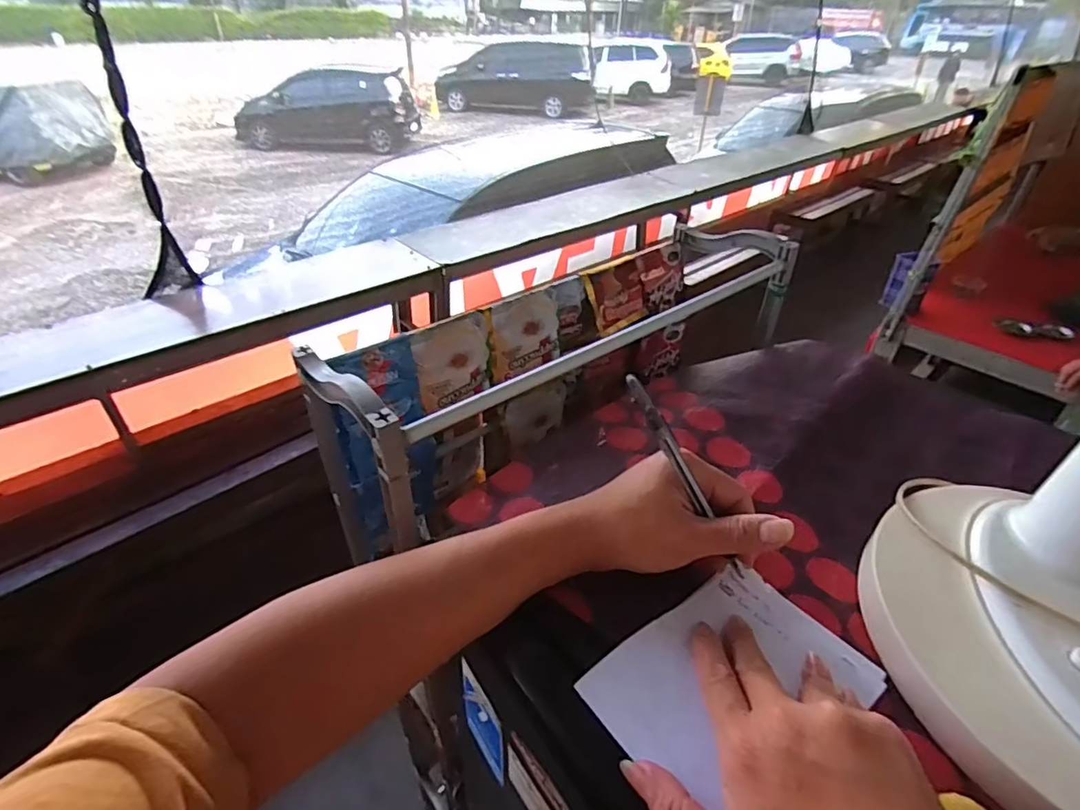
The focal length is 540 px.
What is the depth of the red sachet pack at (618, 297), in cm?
63.0
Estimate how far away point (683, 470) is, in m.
0.339
